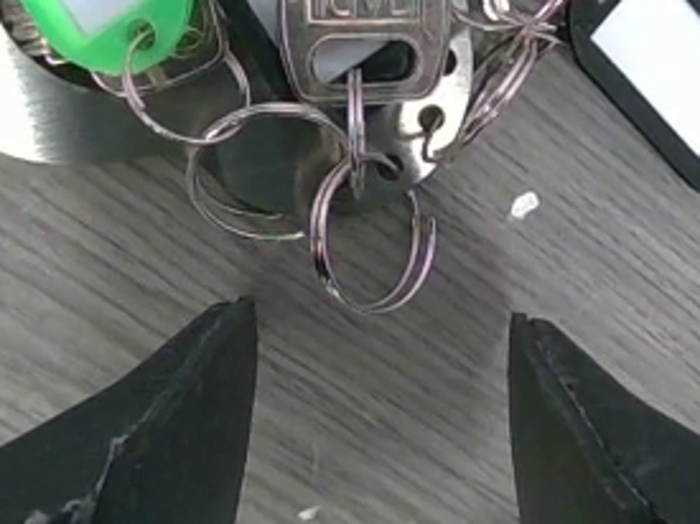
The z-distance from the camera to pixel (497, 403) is 16 centimetres.
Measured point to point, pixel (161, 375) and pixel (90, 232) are 4 centimetres apart.
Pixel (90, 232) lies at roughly 15 centimetres from the camera.
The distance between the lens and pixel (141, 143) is 14 centimetres.
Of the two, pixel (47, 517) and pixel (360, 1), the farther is pixel (360, 1).
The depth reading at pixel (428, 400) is 16 centimetres.
